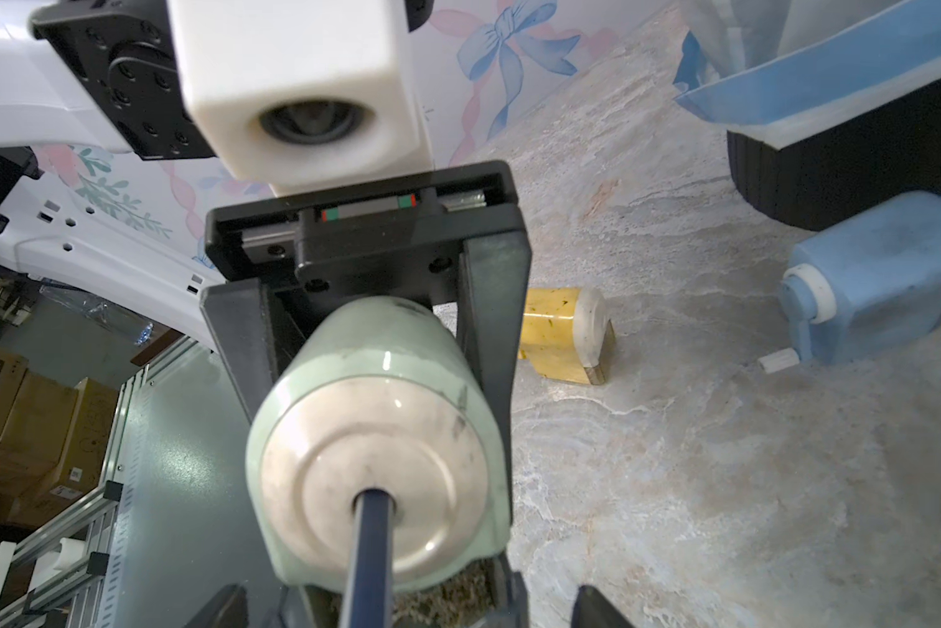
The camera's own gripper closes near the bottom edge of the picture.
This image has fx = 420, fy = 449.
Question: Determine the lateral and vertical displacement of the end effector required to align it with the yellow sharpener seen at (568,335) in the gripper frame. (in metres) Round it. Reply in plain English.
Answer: The alignment correction needed for the yellow sharpener seen at (568,335) in the end effector's frame is 0.11 metres right and 0.03 metres down.

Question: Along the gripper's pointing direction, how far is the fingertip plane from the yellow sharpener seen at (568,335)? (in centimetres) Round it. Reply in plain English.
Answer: Along where the gripper points, the separation between its tips and the yellow sharpener seen at (568,335) is 23 centimetres.

